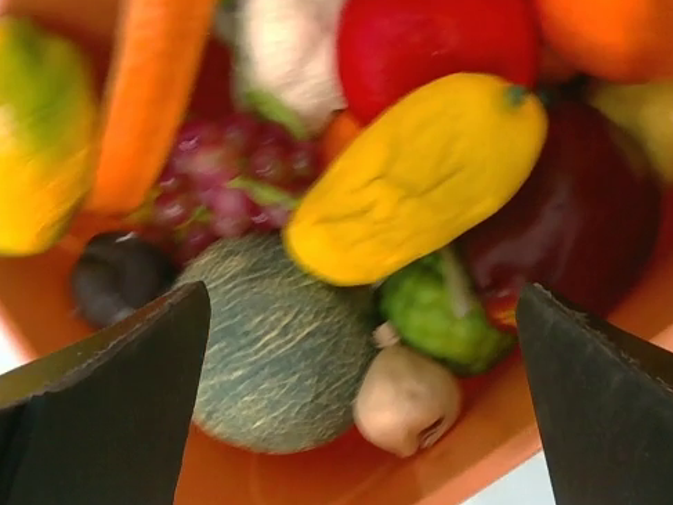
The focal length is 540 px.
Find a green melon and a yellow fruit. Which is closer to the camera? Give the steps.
Green melon: at (290, 352), depth ~ 24.2 cm
Yellow fruit: at (447, 155), depth ~ 17.1 cm
Comparison: 17.1 < 24.2
Closer: yellow fruit
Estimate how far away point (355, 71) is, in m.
0.203
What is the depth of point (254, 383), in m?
0.238
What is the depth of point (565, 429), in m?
0.109
